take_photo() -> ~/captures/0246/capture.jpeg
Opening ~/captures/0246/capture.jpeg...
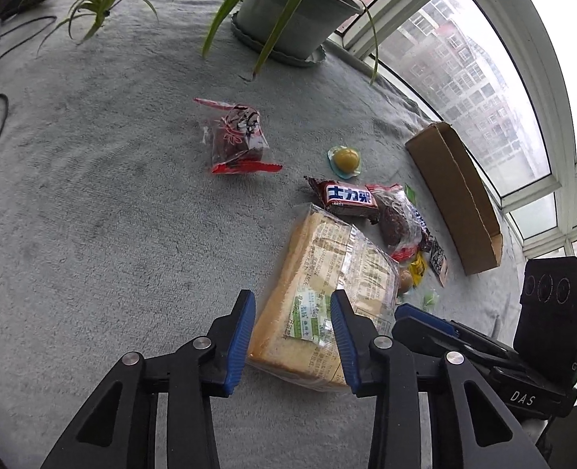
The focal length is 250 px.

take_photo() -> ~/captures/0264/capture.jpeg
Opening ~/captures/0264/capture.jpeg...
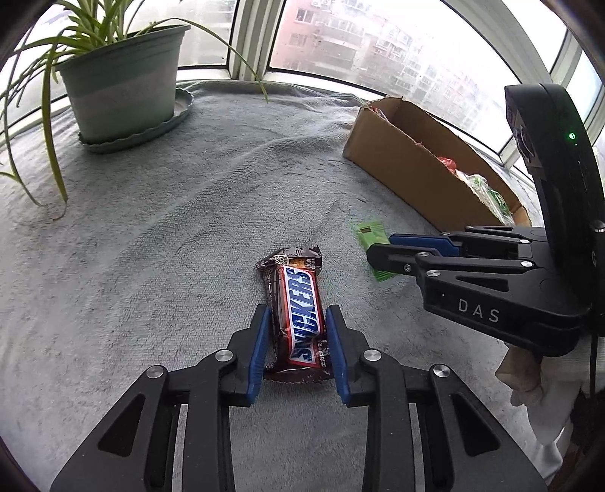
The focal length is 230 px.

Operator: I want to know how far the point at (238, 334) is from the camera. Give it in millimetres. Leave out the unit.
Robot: 92
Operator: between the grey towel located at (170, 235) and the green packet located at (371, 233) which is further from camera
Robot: green packet
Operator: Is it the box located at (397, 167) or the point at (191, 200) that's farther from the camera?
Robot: box located at (397, 167)
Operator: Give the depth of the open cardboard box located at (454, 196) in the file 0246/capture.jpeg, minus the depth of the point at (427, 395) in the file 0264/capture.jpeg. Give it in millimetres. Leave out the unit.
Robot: 242
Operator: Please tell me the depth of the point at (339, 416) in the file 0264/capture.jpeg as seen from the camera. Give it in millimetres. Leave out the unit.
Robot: 104
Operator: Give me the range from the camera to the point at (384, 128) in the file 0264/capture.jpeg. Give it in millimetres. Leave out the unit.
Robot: 178
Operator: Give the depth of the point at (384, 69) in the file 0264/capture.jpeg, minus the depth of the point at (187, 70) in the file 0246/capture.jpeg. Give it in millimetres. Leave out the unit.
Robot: 146
